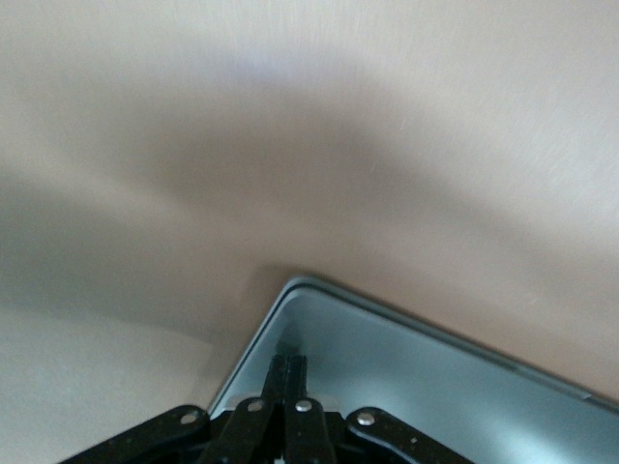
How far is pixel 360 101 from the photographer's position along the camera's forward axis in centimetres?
12.7

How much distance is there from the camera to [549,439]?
217mm

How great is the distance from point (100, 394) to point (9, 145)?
4.65 inches

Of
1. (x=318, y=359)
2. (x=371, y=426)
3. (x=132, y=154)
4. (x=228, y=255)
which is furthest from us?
(x=318, y=359)

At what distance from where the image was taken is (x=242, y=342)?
0.17 meters

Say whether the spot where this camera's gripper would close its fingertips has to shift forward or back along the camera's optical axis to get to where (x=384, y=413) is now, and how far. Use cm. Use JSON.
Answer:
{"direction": "back", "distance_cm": 5.2}

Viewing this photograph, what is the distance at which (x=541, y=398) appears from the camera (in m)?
0.20

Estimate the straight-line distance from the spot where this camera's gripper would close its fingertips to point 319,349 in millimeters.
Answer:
18

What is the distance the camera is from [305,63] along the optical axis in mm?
120

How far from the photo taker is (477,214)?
5.94 inches

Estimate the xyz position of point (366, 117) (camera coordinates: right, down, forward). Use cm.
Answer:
(1.9, -4.1, 13.0)

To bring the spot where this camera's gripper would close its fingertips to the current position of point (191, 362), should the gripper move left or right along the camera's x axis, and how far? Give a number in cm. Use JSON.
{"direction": "left", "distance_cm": 4.6}

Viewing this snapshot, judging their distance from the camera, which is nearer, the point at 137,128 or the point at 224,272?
the point at 137,128

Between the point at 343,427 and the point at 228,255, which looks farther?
the point at 228,255

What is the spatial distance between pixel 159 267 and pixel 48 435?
0.12 meters

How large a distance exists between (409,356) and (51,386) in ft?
0.55

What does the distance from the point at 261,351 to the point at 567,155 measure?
0.15 meters

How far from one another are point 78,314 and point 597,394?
26.9 centimetres

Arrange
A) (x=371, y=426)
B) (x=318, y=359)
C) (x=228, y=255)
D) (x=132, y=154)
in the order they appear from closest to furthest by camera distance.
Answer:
(x=371, y=426), (x=132, y=154), (x=228, y=255), (x=318, y=359)

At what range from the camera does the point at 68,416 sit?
180 millimetres

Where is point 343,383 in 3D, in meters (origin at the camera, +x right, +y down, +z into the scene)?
(0.015, 0.071, 0.180)

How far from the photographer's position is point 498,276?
16.6 cm

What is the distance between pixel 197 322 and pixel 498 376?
15.1cm

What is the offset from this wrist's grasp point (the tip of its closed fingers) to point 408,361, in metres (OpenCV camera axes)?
(0.056, -0.003, 0.013)

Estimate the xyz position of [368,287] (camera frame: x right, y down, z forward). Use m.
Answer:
(0.024, 0.022, 0.162)

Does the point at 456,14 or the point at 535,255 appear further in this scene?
the point at 535,255

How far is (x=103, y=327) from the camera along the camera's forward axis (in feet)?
0.52
